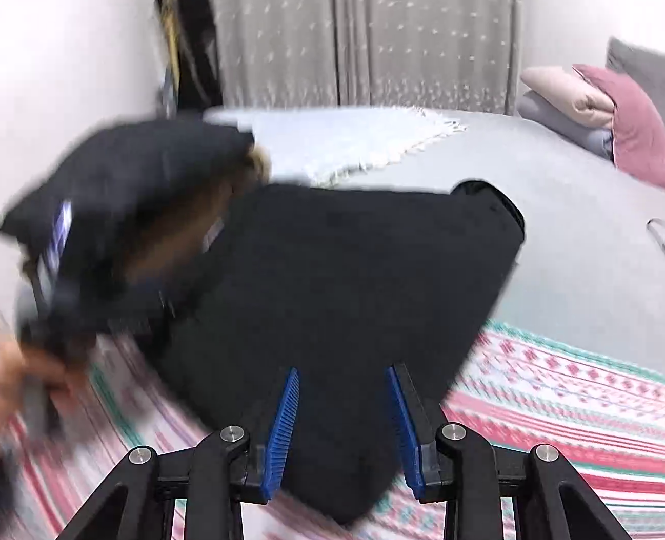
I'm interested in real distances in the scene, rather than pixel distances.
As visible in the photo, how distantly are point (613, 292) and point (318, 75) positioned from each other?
2012 millimetres

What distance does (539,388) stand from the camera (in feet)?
0.797

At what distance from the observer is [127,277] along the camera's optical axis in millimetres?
314

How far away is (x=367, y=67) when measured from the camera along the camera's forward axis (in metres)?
1.745

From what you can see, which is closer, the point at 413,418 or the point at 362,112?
the point at 413,418

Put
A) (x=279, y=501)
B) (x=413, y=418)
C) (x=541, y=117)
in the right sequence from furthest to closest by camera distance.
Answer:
(x=541, y=117), (x=279, y=501), (x=413, y=418)

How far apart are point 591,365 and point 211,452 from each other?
14.58 inches

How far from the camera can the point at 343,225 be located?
0.289 metres

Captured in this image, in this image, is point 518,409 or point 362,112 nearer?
point 518,409

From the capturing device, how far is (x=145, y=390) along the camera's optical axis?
0.264 metres

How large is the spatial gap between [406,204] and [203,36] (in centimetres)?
207.8

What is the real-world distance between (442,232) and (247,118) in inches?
42.97

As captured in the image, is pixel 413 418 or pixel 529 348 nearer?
pixel 413 418

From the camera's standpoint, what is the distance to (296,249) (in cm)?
28.6

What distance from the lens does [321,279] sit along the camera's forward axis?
26.5cm

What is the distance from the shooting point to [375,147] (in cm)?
74.0

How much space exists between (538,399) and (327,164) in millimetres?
584

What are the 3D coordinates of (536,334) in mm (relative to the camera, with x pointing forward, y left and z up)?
(293, -224, -68)

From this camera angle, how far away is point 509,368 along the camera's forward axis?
0.265 meters

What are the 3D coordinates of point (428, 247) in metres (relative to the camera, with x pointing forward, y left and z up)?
(0.271, -0.084, 0.020)

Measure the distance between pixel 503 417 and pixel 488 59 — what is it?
7.807 ft

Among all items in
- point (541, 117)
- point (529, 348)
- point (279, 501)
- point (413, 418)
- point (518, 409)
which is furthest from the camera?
point (541, 117)

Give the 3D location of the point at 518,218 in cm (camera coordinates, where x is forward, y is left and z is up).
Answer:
(33.4, -22.3, 6.6)
